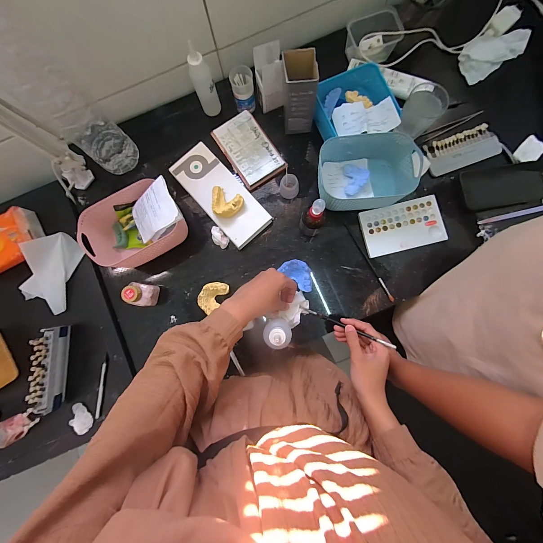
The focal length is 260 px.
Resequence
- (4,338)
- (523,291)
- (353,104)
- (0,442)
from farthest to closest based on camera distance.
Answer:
1. (4,338)
2. (0,442)
3. (353,104)
4. (523,291)

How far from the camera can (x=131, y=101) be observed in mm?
553

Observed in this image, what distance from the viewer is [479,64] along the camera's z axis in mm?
578

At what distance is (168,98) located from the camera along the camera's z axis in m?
0.608

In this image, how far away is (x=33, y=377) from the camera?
0.513m

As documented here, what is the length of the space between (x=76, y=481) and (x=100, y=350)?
49.7cm

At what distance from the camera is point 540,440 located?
0.219m

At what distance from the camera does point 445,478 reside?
0.328 m

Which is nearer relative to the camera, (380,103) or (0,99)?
(0,99)

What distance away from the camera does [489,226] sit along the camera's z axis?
0.523m

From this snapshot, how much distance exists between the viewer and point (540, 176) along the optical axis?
544mm

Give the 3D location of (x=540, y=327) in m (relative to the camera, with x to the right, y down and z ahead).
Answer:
(0.308, 0.064, 0.294)

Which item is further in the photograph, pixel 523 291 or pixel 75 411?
pixel 75 411

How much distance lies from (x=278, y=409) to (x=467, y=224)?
0.514m

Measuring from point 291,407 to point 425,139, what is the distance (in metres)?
0.596

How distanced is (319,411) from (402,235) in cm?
36.4

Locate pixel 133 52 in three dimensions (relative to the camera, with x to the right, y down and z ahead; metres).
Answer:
(-0.298, -0.472, 0.553)

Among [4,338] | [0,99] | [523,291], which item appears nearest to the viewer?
[523,291]

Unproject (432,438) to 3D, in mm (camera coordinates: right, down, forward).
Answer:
(652, 678, 1041)

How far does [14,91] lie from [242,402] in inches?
21.70

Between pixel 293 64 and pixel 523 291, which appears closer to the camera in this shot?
pixel 523 291

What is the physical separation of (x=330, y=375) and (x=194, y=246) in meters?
0.373

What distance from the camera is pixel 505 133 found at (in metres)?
0.753
